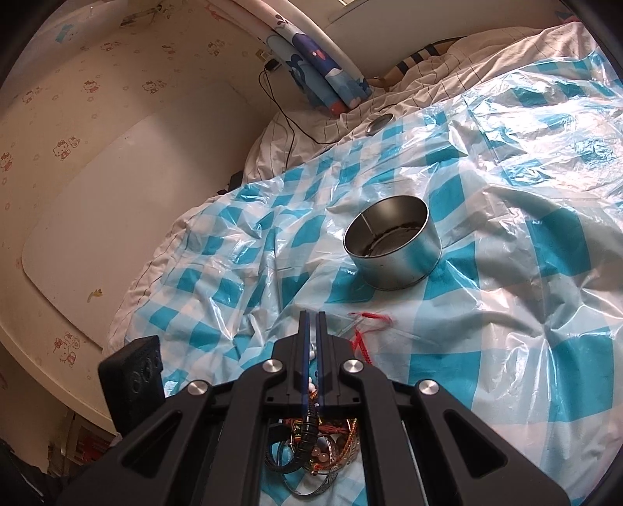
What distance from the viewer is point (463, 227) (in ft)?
0.686

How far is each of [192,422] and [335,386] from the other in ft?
0.154

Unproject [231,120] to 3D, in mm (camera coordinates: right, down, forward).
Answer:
(-416, -722, 1028)

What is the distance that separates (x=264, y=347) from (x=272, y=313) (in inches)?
2.45

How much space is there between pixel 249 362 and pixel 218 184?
2.836ft

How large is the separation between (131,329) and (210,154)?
0.830 m

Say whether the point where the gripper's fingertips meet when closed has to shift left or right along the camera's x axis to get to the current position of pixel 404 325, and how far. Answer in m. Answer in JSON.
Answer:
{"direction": "right", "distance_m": 0.074}

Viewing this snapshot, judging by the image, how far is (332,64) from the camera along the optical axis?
2.208ft

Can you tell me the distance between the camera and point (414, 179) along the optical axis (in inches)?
12.76

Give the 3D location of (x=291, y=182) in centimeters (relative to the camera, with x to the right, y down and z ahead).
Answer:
(-6.5, -23.9, 69.8)

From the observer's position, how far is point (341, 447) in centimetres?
14.1

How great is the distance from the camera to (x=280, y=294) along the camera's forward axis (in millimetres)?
368

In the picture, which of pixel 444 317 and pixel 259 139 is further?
pixel 259 139

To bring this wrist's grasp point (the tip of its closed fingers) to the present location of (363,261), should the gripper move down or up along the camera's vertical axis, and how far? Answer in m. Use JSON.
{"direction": "up", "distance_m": 0.036}

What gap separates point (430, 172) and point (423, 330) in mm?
257

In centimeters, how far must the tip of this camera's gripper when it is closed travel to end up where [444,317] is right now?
10.6

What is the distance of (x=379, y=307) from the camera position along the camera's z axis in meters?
0.220

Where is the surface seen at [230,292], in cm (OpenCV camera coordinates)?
(-17.1, 6.4, 47.5)

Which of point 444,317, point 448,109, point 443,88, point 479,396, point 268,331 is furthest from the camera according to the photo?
point 443,88

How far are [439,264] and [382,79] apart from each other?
87.4 cm

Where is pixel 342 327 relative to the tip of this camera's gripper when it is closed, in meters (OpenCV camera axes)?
(0.028, 0.028, 0.099)

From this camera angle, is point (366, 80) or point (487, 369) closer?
point (487, 369)

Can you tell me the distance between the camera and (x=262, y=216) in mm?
629

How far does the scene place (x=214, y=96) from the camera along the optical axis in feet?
3.184

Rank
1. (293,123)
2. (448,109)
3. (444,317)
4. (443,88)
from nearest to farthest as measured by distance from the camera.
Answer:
(444,317) → (448,109) → (443,88) → (293,123)

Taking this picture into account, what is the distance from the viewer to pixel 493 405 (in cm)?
9.4
